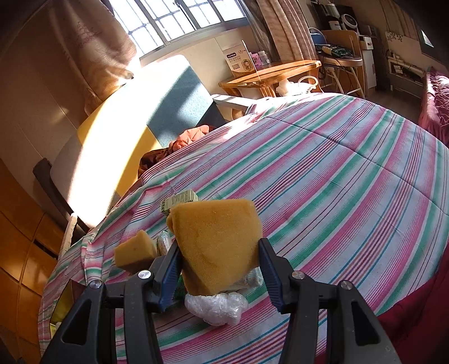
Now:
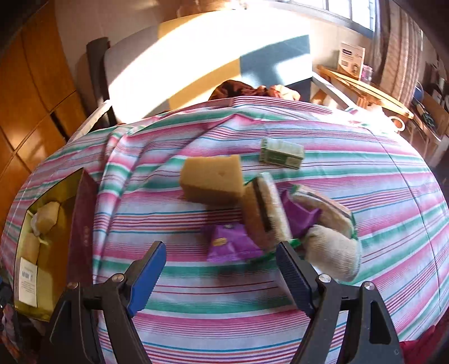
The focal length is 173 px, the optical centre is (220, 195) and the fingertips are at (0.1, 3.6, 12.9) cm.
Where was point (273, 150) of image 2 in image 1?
[168, 208]
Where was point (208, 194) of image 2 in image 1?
[136, 265]
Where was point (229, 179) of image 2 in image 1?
[139, 250]
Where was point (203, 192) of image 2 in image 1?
[132, 266]
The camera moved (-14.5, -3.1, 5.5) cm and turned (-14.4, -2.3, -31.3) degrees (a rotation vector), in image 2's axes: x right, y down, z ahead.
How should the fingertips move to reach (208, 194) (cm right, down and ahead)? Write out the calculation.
Same point in image 1: (136, 265)
Lens distortion: too large to triangulate
Depth by eye ≈ 21.5 cm
Right of the camera = (x − centre x) × depth ÷ focal length = (208 − 220) × 21.5 ÷ 173 = -1.5 cm
Down from the camera = (y − centre y) × depth ÷ focal length = (194 − 195) × 21.5 ÷ 173 = -0.1 cm
Offset = (right, down, depth) − fingertips = (-1.5, -0.1, 21.5) − (0.1, 3.6, 12.9) = (-1.6, -3.7, 8.6) cm
Would the fingertips close on that exact spot? no
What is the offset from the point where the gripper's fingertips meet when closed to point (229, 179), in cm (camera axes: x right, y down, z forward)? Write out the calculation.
Same point in image 1: (139, 250)
Lens distortion: too large to triangulate
Depth by eye ≈ 20.8 cm
Right of the camera = (x − centre x) × depth ÷ focal length = (229 − 220) × 20.8 ÷ 173 = 1.1 cm
Down from the camera = (y − centre y) × depth ÷ focal length = (179 − 195) × 20.8 ÷ 173 = -1.9 cm
Offset = (right, down, depth) − fingertips = (1.1, -1.9, 20.8) − (0.1, 3.6, 12.9) = (1.0, -5.5, 7.9) cm
Would the fingertips close on that exact spot? no
